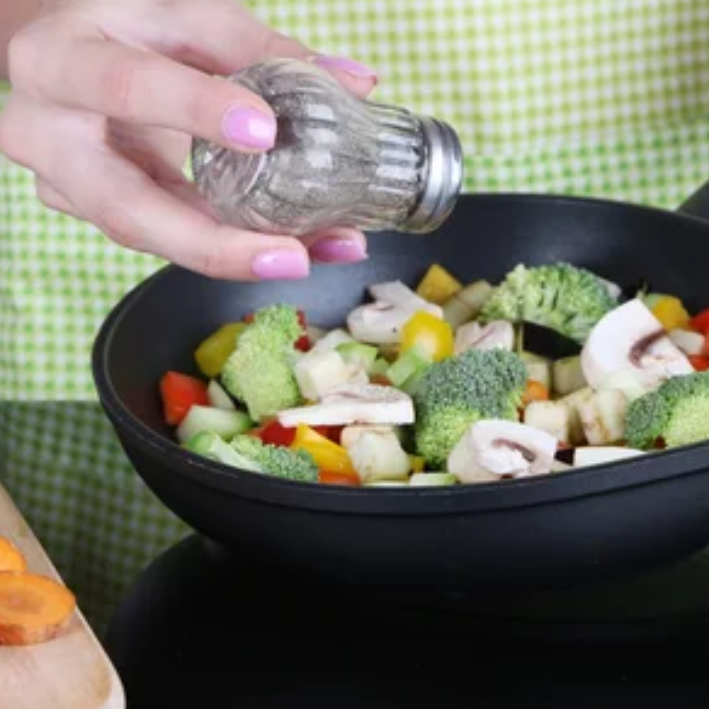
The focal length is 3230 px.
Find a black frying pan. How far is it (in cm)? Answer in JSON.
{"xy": [545, 506], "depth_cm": 94.3}
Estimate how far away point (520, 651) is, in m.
0.98
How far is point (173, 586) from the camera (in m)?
1.04
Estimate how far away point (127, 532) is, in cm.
109.7
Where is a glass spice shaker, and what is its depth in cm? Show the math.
Pixel: (331, 161)
Edge pixels: (193, 149), (462, 171)
Apparent size = sqrt((462 - 193)^2 + (171 - 149)^2) = 270 px
True size ≈ 8.7 cm
Depth = focal length * true size / apparent size = 3230 * 8.7 / 270 = 104.1 cm
